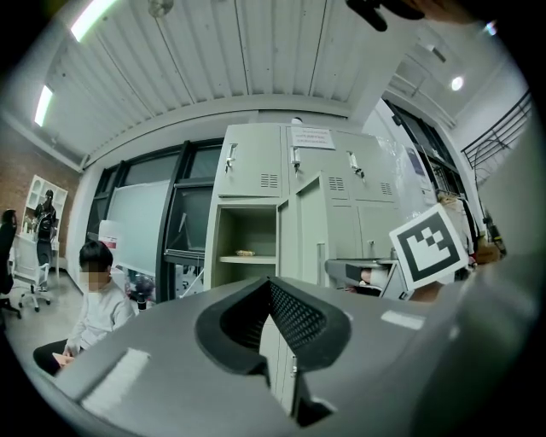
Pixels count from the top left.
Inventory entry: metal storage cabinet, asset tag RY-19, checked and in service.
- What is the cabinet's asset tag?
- The cabinet's asset tag is RY-19.
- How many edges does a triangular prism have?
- A triangular prism has nine edges.
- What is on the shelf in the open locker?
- A small yellowish item is on the shelf inside the open locker.
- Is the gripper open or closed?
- The gripper looks closed, with its black fingers meeting at the tips.
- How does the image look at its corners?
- Dark, with fisheye distortion.
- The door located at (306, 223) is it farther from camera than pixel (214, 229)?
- No.
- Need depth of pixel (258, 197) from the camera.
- Pixel (258, 197) sits 0.503 meters from the camera.
